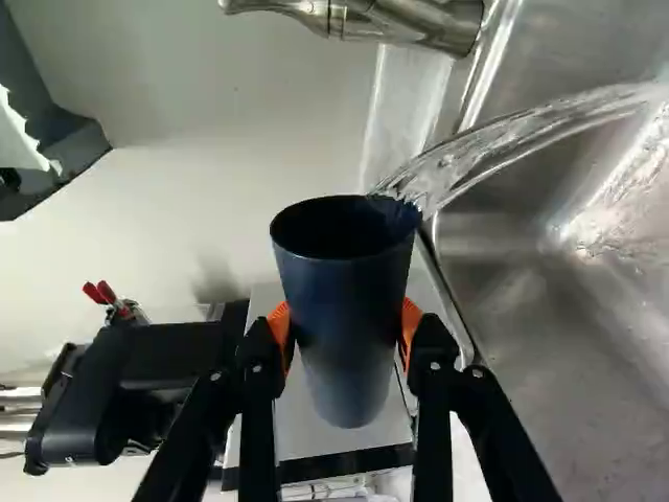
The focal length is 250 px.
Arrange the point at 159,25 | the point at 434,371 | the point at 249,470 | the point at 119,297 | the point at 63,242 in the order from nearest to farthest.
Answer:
1. the point at 249,470
2. the point at 434,371
3. the point at 159,25
4. the point at 63,242
5. the point at 119,297

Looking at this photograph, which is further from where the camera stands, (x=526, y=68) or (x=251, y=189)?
(x=251, y=189)

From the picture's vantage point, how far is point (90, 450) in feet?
1.29

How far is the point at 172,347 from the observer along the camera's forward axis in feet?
1.64

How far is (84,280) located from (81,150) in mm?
446

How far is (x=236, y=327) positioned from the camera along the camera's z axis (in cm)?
54.0

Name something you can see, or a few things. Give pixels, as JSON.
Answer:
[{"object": "dark blue cup", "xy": [345, 325]}]

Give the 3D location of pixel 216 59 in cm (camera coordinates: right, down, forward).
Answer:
(-18.1, -28.6, 34.8)

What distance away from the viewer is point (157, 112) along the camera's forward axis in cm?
38.4

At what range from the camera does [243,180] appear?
48.0 cm

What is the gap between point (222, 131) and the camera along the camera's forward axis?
16.34 inches

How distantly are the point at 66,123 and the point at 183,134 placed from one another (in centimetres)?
15.1

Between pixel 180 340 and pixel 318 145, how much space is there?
477mm

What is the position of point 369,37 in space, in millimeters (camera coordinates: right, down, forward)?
(27, -238, 262)

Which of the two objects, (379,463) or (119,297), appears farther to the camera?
(119,297)

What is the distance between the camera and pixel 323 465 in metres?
0.37

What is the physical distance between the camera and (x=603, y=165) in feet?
1.03

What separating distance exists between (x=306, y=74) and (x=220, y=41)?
0.400 ft
